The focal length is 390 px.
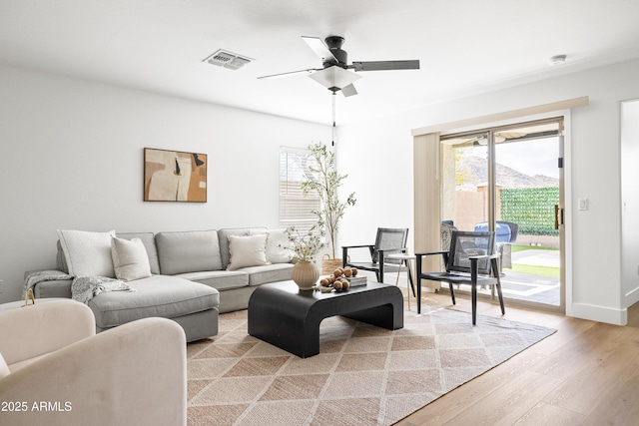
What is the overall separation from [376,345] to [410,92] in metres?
3.05

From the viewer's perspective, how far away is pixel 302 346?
293 centimetres

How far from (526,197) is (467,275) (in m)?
1.17

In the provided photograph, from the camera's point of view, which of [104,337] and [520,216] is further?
[520,216]

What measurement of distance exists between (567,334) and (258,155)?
4229mm

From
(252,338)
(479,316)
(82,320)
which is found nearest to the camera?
(82,320)

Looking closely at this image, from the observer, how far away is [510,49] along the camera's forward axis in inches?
137

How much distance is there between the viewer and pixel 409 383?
252 centimetres

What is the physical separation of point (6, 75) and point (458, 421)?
473 centimetres

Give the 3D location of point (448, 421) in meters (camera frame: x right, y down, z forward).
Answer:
(0.68, 1.10, 2.07)

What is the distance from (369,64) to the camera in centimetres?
301

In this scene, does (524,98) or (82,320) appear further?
(524,98)

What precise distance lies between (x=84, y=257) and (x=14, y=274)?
2.77ft

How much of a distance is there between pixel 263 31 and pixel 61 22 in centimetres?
148

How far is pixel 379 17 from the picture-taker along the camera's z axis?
2873mm

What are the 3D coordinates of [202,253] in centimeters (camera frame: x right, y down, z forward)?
(-137, 48, 458)

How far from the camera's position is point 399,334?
3.50 meters

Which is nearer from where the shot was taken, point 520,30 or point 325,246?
point 520,30

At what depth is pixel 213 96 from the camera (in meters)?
4.82

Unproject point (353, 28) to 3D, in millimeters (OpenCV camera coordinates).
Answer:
(268, -1436, 3045)

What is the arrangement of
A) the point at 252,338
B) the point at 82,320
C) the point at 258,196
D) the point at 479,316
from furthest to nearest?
the point at 258,196 → the point at 479,316 → the point at 252,338 → the point at 82,320

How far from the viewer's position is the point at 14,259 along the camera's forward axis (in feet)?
12.4

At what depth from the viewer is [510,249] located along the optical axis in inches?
183
